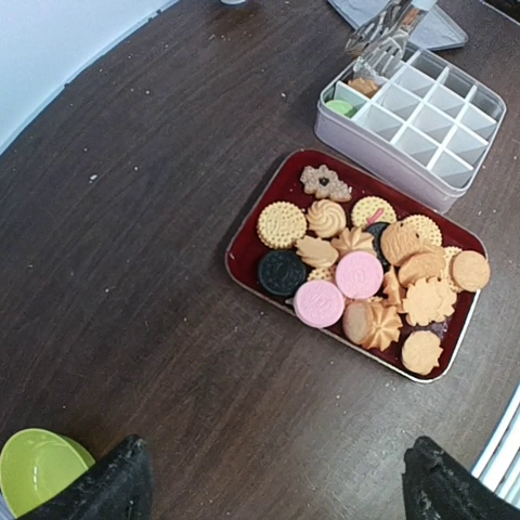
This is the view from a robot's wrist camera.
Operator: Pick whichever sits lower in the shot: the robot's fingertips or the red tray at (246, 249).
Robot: The robot's fingertips
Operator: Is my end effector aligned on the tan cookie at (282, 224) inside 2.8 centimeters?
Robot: Yes
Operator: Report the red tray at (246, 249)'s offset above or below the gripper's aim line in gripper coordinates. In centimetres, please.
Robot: 4.0 centimeters down
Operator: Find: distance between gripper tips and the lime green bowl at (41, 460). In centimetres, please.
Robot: 33.0 centimeters
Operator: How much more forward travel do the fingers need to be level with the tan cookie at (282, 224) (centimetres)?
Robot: 27.7 centimeters
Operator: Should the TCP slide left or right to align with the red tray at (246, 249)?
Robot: Left
